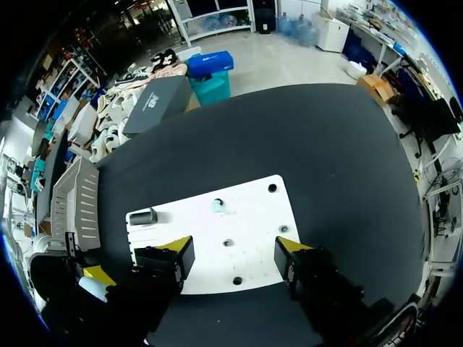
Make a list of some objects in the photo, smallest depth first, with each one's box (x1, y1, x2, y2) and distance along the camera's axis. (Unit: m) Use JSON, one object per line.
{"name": "white board", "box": [126, 175, 300, 294], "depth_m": 0.211}
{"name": "cardboard box", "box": [123, 76, 192, 138], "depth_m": 0.512}
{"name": "white shoe", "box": [104, 125, 120, 153], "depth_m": 0.546}
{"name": "white shoe", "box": [108, 94, 128, 124], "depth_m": 0.583}
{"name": "blue box", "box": [187, 51, 234, 78], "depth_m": 0.859}
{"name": "teal plastic bin", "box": [189, 72, 231, 106], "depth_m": 0.920}

